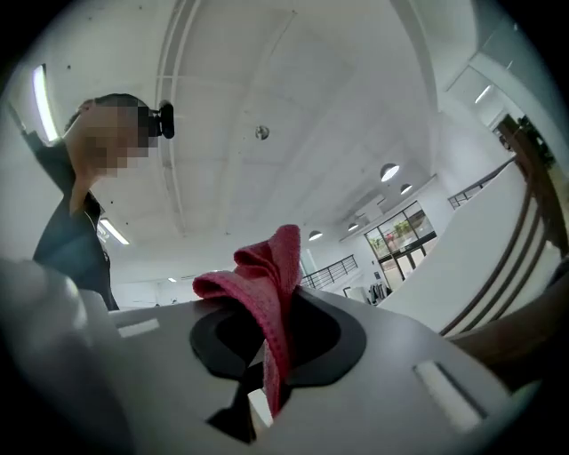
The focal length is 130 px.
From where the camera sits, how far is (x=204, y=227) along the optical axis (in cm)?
370.0

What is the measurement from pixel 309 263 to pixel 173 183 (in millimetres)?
5767

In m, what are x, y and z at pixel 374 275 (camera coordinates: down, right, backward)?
(2.678, 4.589, -5.751)

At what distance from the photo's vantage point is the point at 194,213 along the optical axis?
311.4 centimetres

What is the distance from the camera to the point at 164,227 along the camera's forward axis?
9.827ft

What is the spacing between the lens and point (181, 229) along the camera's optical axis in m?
3.344

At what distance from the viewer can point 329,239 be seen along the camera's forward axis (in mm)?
6567

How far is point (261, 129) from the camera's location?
145.8 centimetres

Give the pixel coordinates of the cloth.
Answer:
(271, 275)

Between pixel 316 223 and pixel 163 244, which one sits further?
pixel 316 223

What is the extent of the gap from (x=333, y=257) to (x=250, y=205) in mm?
4911

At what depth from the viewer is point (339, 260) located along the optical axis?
20.764 ft

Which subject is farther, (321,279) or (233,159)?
(321,279)

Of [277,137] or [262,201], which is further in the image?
[262,201]

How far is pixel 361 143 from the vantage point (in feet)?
9.349

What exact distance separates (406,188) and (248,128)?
198.94 inches

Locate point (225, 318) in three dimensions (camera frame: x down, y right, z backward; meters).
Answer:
(0.053, -0.033, -0.061)

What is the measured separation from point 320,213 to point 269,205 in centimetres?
233.4
